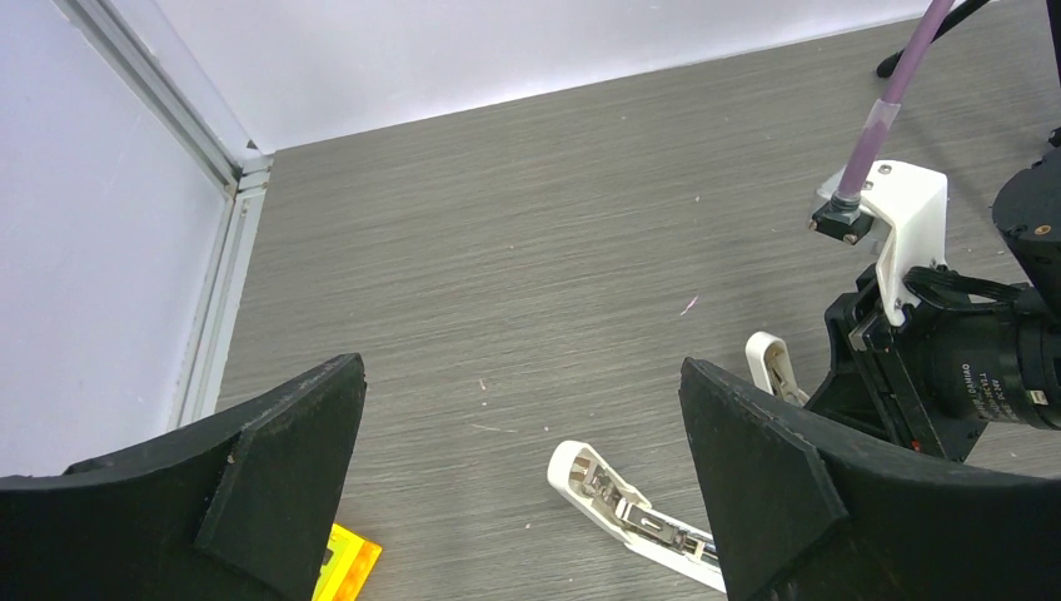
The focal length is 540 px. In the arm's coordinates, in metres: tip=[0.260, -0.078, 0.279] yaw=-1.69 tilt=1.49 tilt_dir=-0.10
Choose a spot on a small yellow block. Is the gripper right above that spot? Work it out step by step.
Small yellow block: pixel (352, 554)
Going straight down, the gripper lands at: (585, 555)
Error right in the image ≈ -0.153 m
Error up in the image ≈ 0.000 m
Image right, in the arm's axes = (cos(yaw), sin(yaw)) = (cos(-1.69), sin(-1.69)) = (-0.119, -0.993)
Image up, in the arm's axes = (-sin(yaw), cos(yaw)) = (0.993, -0.119)
Move = error right * image right + error up * image up = -0.153 * (-0.119, -0.993) + 0.000 * (0.993, -0.119) = (0.018, 0.152) m
Goal = tip + move = (0.260, -0.078) + (0.018, 0.152) = (0.278, 0.074) m
Distance to move = sqrt(0.018^2 + 0.152^2) = 0.153 m
Lined up (within 0.02 m)? 0.153 >= 0.02, so no
